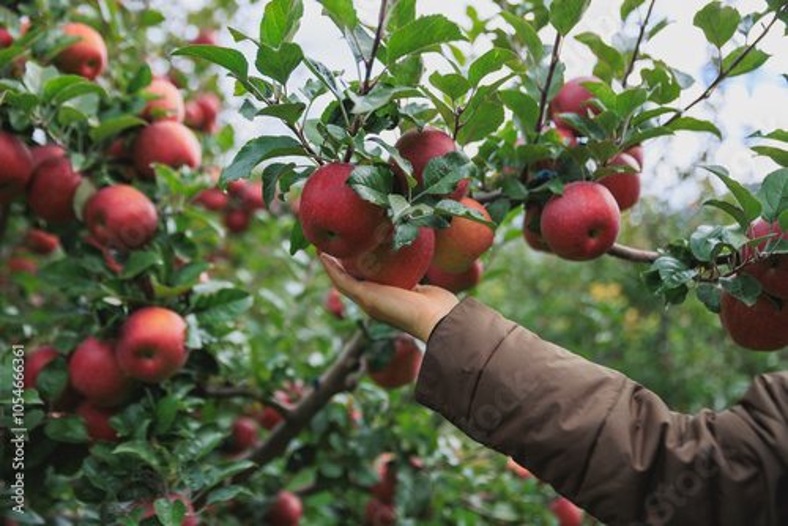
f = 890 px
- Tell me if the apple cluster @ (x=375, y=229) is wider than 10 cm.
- yep
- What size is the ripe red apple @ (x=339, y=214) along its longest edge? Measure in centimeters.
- 7.8 cm
